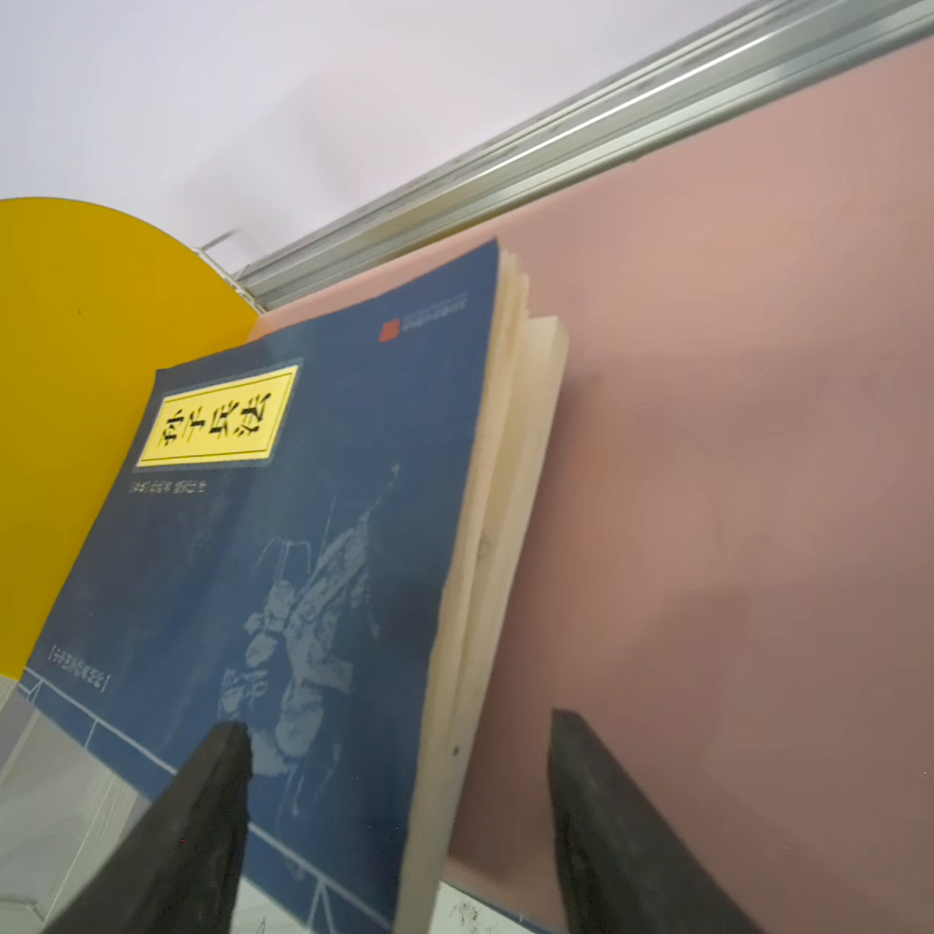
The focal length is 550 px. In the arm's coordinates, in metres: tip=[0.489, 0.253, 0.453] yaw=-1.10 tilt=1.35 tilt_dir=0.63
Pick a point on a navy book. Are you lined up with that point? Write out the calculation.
Navy book: pixel (247, 601)
Spot straight below the gripper: (410, 757)
Gap right in the image ≈ -0.048 m
Gap up in the image ≈ 0.045 m
Image right, in the arm's axes = (cos(yaw), sin(yaw)) = (cos(-1.10), sin(-1.10)) = (0.454, -0.891)
Image up, in the arm's axes = (-sin(yaw), cos(yaw)) = (0.891, 0.454)
Move = gap right × image right + gap up × image up = -0.048 × (0.454, -0.891) + 0.045 × (0.891, 0.454) = (0.018, 0.063) m
Goal = tip + move = (0.489, 0.253) + (0.018, 0.063) = (0.507, 0.316) m
Distance to move = √(0.018² + 0.063²) = 0.066 m
Lined up (within 0.02 m)? 0.066 ≥ 0.02, so no
